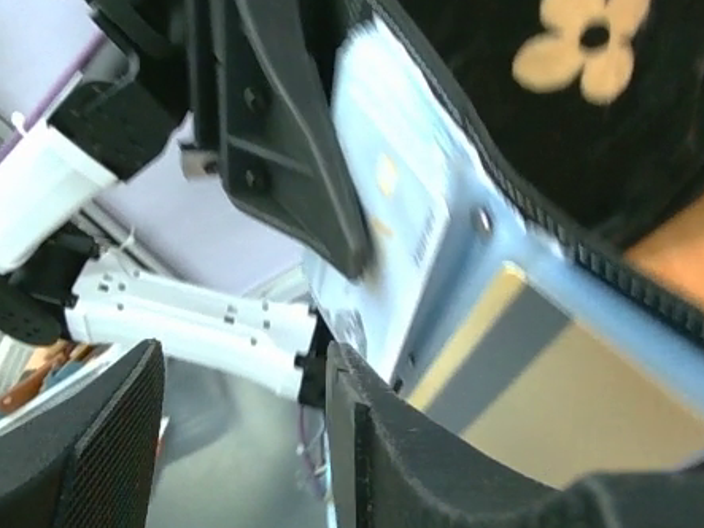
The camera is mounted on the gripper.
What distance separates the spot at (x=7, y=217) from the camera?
44.3 cm.
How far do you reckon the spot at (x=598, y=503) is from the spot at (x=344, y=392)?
8.2 cm.
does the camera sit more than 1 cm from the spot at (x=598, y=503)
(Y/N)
Y.
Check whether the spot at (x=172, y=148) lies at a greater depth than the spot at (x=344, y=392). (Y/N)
Y.
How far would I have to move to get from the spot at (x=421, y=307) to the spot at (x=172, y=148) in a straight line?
64.1 cm.
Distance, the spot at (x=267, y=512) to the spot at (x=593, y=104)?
45.4 cm.
